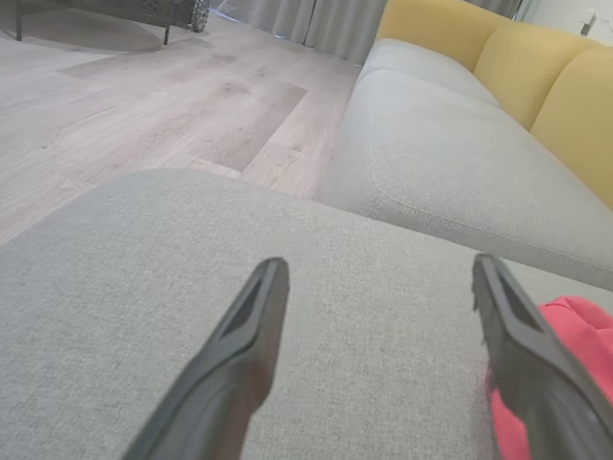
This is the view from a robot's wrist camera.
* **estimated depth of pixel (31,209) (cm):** 97.5
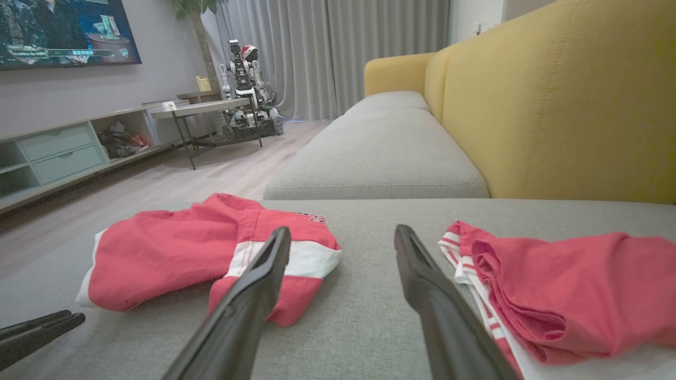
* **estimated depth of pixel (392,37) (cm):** 311.6
